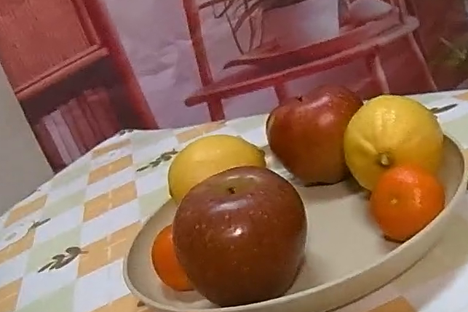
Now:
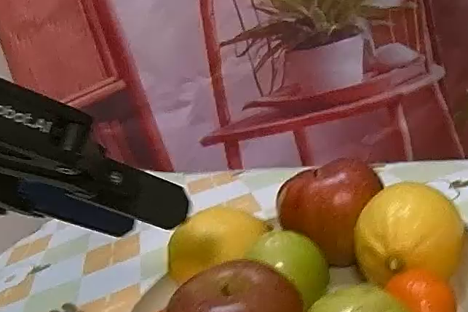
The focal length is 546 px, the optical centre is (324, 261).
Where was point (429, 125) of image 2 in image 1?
[406, 74]
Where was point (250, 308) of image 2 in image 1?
[257, 201]
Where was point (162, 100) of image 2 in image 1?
[145, 64]
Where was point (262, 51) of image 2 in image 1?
[239, 11]
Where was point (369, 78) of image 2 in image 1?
[345, 32]
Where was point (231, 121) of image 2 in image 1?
[213, 80]
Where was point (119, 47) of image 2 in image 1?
[100, 16]
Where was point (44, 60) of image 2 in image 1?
[27, 34]
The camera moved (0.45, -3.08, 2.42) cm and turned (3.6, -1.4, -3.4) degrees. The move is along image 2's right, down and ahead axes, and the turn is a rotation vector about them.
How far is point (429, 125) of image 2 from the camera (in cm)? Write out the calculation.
Same point in image 1: (406, 74)
Lens distortion: too large to triangulate
Depth by eye: about 99.8 cm
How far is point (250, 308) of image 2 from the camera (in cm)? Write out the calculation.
Same point in image 1: (257, 201)
Lens distortion: small
With the camera's turn undone = (257, 201) rotated by (-3.6, 1.4, 3.4) degrees = (273, 232)
Disparity in y = 232 - 308 = -76 px
Pixels from centre = 232 - 261 = -29 px
Depth = (focal length * move down - pixels from centre * move ahead) / disparity = (546 * (-3.08) - (-29) * 2.42) / (-76) = (-1681.68 - (-70.18)) / (-76) = -1611.5 / (-76) = 21.2 cm
